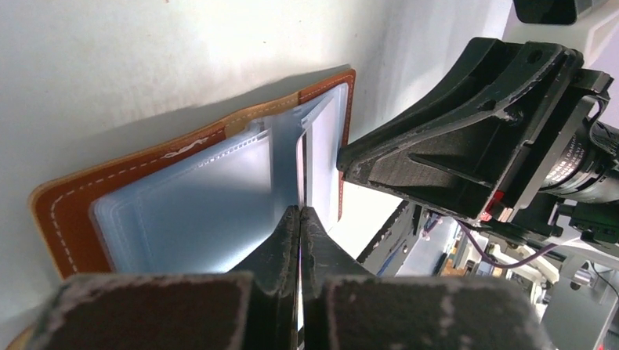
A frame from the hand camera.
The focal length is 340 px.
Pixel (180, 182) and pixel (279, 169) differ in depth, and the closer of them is pixel (180, 182).
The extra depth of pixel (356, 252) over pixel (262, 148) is 6.5 inches.
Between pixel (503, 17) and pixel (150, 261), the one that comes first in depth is pixel (150, 261).
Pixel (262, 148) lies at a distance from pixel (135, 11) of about 2.7 inches.
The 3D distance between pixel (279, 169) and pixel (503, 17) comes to 21.6 inches.
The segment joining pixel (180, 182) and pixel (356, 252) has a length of 8.9 inches.
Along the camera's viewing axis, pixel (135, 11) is 3.4 inches out.
